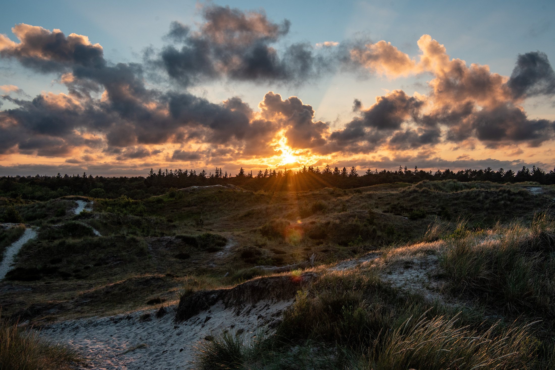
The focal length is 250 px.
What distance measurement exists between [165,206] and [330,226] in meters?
40.2

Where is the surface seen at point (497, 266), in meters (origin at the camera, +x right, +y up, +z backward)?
(4.93, -1.84, -5.55)

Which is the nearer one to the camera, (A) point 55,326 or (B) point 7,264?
(A) point 55,326

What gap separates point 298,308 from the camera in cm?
524

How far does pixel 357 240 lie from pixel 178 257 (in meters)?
16.6

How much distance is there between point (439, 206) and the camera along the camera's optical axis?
98.3ft

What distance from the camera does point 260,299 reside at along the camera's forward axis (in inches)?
315

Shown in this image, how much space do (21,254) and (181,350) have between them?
24.5 metres

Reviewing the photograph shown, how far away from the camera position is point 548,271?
17.0 feet

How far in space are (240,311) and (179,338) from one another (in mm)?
2218

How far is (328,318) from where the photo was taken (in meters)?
4.55

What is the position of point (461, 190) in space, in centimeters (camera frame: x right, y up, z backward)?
(3158, -91, -4247)

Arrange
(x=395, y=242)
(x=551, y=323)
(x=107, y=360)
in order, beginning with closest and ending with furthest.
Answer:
(x=551, y=323) → (x=107, y=360) → (x=395, y=242)

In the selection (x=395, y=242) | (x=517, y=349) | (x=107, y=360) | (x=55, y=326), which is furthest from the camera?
(x=395, y=242)

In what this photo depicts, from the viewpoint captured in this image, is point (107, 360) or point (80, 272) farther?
point (80, 272)

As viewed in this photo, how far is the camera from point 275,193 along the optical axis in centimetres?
6278

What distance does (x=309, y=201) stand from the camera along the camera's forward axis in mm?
44562

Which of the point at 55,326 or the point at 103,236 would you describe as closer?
the point at 55,326

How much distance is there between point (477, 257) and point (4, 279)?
1094 inches

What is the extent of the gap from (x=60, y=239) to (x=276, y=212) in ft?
87.8

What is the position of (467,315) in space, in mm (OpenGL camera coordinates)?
(3207, -2197, -4164)

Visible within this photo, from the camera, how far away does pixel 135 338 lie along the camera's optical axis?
901cm

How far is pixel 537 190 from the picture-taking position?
1315 inches
